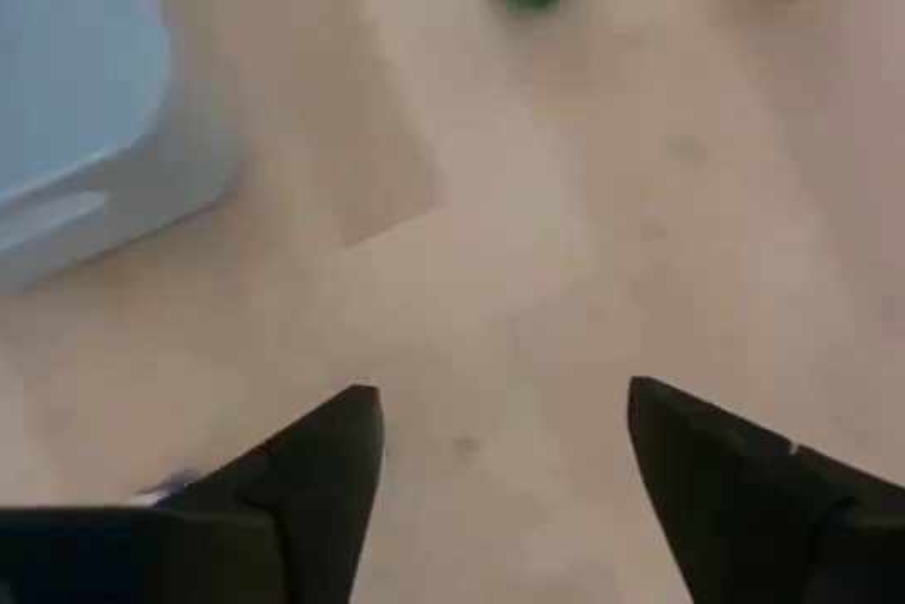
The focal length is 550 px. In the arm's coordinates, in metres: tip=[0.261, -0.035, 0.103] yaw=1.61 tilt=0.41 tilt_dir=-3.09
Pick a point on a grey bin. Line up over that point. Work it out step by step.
Grey bin: pixel (41, 67)
Spot straight below the gripper: (483, 364)
Error right in the image ~ -0.178 m
Error up in the image ~ 0.116 m
Image right, in the arm's axes = (cos(yaw), sin(yaw)) = (cos(1.61), sin(1.61)) = (-0.039, 0.999)
Image up, in the arm's axes = (-sin(yaw), cos(yaw)) = (-0.999, -0.039)
Move = error right * image right + error up * image up = -0.178 * (-0.039, 0.999) + 0.116 * (-0.999, -0.039) = (-0.109, -0.182) m
Target = tip + move = (0.261, -0.035) + (-0.109, -0.182) = (0.152, -0.217) m
Length of the move = sqrt((-0.109)**2 + (-0.182)**2) = 0.212 m
Already lined up (within 0.02 m)? 0.212 >= 0.02, so no
